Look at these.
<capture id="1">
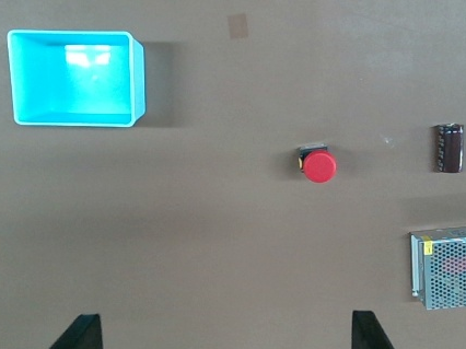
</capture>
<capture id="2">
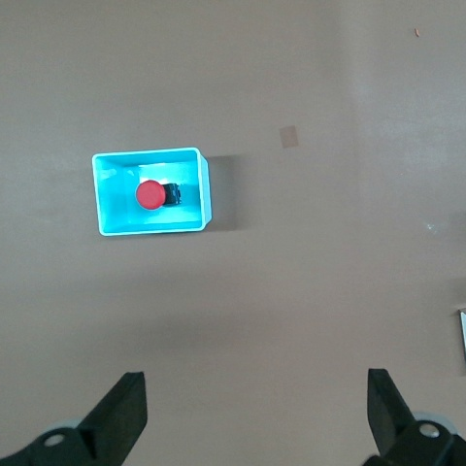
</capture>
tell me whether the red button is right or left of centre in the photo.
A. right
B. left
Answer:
B. left
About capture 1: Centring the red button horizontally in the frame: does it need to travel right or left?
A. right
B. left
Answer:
B. left
